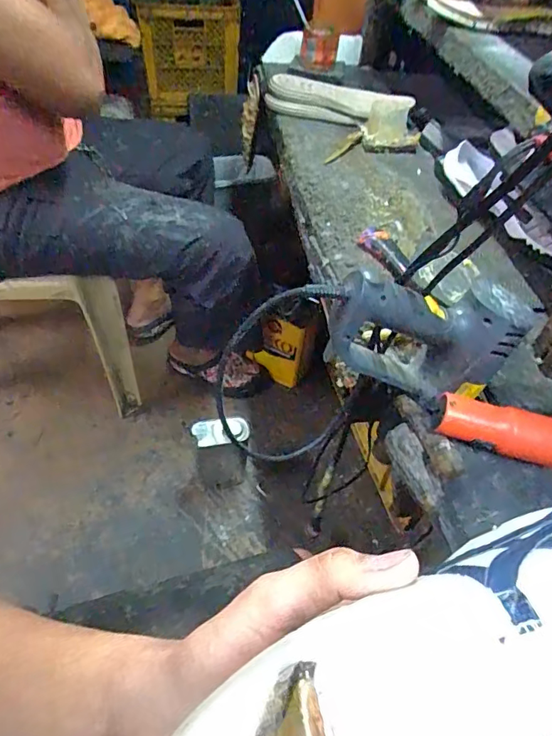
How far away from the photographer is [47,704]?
0.225 metres

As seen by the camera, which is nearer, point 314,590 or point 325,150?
point 314,590

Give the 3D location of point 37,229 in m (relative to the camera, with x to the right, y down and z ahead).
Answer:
(-0.389, -0.227, 0.782)

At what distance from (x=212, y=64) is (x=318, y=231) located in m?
1.411

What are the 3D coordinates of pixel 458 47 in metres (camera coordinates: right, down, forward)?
(0.282, -0.496, 0.743)

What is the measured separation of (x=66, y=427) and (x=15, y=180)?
0.606 metres

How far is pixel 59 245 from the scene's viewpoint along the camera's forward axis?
0.804m

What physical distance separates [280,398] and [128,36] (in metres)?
1.167

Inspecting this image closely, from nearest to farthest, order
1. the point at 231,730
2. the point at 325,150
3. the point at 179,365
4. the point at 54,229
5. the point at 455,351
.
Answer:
the point at 231,730 → the point at 455,351 → the point at 54,229 → the point at 325,150 → the point at 179,365

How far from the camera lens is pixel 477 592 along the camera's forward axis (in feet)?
0.595

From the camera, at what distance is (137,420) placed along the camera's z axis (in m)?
1.205

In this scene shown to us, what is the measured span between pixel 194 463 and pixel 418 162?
0.775m

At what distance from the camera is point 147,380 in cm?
128.4

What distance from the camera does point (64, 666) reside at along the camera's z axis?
232 millimetres

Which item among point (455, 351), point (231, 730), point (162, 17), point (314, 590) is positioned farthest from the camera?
point (162, 17)

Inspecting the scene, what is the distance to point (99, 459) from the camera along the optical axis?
1120 mm

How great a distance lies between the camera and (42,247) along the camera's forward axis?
0.810m

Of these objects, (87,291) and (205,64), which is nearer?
(87,291)

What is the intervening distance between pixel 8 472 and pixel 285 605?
1.093 m

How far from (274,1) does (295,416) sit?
1682 millimetres

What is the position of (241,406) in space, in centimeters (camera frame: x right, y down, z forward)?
(-8.9, 10.0, 124.2)

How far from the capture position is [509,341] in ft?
1.478

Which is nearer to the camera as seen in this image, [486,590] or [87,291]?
[486,590]
